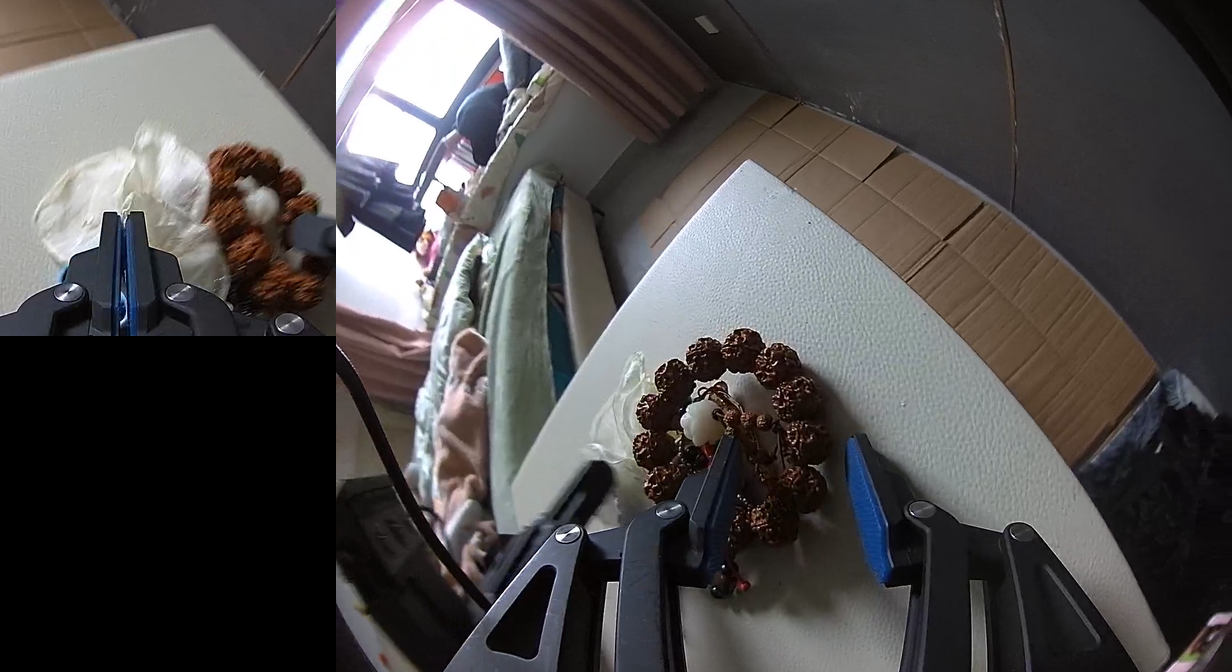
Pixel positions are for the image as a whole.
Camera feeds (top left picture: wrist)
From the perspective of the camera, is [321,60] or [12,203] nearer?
[12,203]

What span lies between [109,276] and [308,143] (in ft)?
0.62

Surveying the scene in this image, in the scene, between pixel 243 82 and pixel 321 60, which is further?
pixel 321 60

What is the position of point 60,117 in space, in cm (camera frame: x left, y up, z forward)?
(5.8, 2.7, 18.3)

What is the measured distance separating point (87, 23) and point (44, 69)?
0.79m

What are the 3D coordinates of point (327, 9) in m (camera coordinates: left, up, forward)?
(-0.273, 0.250, 0.503)

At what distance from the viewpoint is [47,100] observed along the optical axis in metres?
0.19

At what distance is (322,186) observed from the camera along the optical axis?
0.713ft

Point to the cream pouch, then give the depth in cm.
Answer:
(152, 185), 15.1 cm

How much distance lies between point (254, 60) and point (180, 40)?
46.8cm

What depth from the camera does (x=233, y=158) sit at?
0.549 feet

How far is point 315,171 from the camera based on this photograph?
22.3 centimetres

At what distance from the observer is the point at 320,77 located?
0.57 meters

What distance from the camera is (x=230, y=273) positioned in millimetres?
139

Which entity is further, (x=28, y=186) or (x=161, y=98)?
(x=161, y=98)

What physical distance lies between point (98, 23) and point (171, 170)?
88.7 centimetres

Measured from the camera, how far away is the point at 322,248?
0.15 meters

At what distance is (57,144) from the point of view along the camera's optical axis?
0.573 feet
